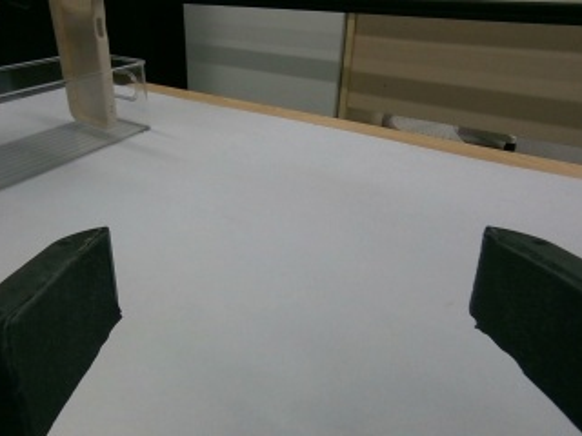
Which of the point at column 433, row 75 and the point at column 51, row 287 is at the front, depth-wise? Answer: The point at column 51, row 287 is closest.
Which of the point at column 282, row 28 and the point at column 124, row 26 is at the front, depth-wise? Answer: The point at column 124, row 26 is closest.
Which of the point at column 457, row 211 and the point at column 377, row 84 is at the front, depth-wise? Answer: The point at column 457, row 211 is closest.
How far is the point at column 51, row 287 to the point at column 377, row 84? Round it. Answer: Approximately 1.5 m.
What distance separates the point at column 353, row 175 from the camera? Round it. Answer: That's 0.4 m.
